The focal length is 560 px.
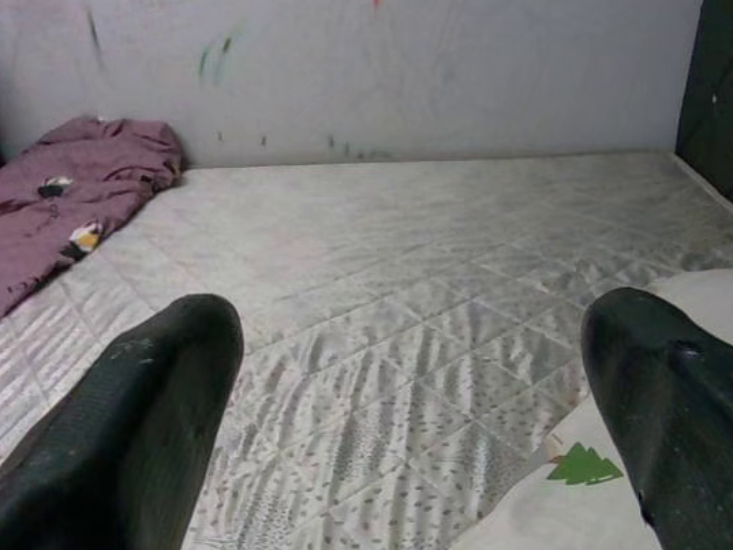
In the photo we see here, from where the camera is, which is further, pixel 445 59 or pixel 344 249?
pixel 445 59

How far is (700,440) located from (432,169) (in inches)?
49.85

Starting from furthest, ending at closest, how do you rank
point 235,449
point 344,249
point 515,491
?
point 344,249
point 235,449
point 515,491

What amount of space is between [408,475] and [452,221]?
59.3cm

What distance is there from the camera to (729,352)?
0.070 meters

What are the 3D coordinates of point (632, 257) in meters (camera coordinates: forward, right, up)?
(0.870, 0.418, 0.028)

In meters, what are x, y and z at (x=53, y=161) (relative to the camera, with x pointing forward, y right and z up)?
(1.341, -0.734, 0.266)

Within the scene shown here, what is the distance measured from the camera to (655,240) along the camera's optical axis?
2.973 ft

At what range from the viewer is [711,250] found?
33.97 inches

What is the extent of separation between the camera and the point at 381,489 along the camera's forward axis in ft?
1.740

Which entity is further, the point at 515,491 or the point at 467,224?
the point at 467,224

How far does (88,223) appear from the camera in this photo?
3.728ft

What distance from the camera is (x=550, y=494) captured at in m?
0.363

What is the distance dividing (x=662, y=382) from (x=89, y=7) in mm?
1581

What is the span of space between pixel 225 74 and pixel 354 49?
31.9 centimetres

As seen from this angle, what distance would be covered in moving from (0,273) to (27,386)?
0.361 metres

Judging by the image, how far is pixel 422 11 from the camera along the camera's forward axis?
123.0cm

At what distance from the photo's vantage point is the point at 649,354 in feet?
0.251

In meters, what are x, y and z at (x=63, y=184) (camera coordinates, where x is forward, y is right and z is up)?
(1.279, -0.679, 0.202)

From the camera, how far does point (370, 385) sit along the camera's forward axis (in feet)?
2.174

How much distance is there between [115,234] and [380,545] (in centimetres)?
89.4

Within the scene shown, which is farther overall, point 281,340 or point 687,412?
point 281,340

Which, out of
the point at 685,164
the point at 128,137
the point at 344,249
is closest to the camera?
the point at 344,249
